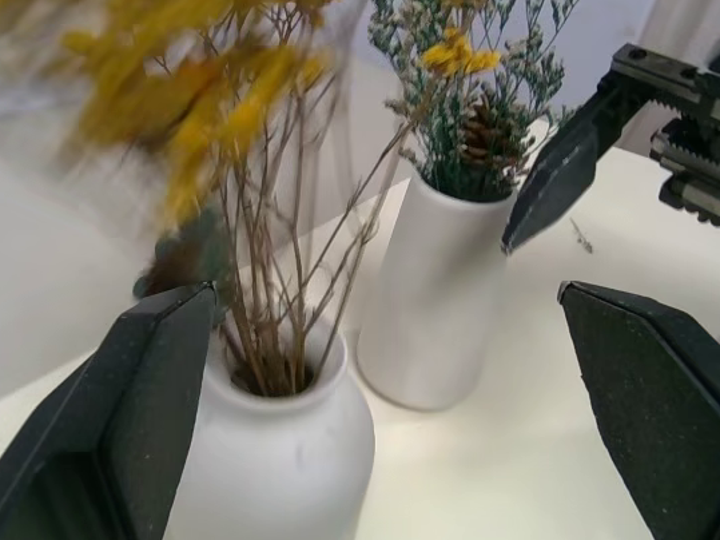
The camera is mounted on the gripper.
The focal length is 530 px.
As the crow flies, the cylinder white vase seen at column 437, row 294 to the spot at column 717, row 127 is 14.2 centimeters.
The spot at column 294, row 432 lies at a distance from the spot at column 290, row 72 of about 10.8 centimeters.
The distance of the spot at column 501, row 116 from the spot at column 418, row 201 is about 5.5 centimeters.
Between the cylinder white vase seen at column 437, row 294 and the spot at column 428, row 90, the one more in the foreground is the spot at column 428, row 90.
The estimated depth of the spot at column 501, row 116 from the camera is 23.7 centimeters.
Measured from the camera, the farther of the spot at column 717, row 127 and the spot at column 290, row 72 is the spot at column 717, row 127.
